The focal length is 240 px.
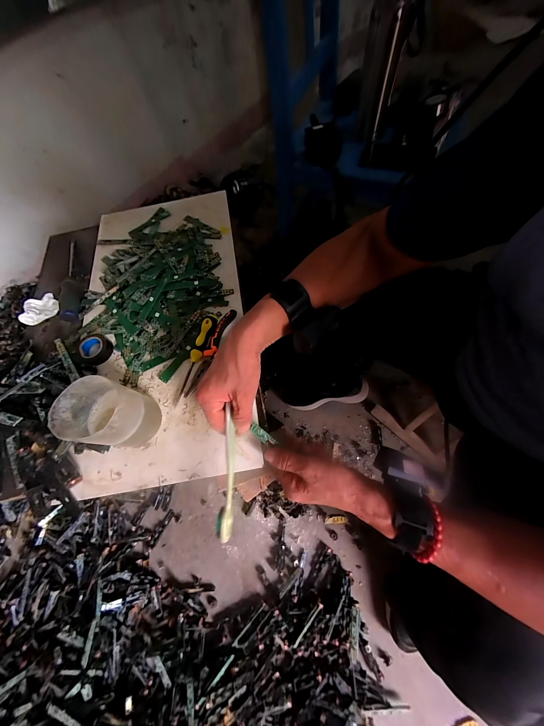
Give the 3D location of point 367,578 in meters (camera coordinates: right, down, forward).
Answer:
(0.238, 0.535, 0.599)

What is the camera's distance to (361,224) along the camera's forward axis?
0.979ft

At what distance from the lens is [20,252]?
2.885 ft

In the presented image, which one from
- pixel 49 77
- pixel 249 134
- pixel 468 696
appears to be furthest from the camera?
pixel 249 134

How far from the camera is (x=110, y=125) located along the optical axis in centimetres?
85.7

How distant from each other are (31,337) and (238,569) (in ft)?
2.288

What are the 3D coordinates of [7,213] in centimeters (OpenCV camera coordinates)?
(-88.0, -49.7, 80.2)

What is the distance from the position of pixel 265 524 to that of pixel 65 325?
25.99 inches

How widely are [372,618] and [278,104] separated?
1.442 metres

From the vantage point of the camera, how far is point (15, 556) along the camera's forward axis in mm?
652

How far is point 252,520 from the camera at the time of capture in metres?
0.663

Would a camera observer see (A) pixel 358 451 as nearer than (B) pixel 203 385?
No

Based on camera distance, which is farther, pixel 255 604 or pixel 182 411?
pixel 255 604

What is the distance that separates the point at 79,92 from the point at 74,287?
0.824 metres

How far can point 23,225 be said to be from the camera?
845 mm

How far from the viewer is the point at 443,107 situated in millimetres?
514

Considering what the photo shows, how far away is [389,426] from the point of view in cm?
71.1

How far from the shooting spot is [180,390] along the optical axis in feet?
1.224

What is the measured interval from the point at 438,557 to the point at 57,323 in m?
0.647

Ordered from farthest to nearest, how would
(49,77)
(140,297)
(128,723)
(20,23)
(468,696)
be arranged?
(49,77)
(20,23)
(128,723)
(140,297)
(468,696)

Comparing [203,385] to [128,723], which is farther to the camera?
[128,723]

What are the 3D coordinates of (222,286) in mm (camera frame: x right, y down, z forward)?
(-92, -141, 443)

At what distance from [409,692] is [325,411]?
60.4cm
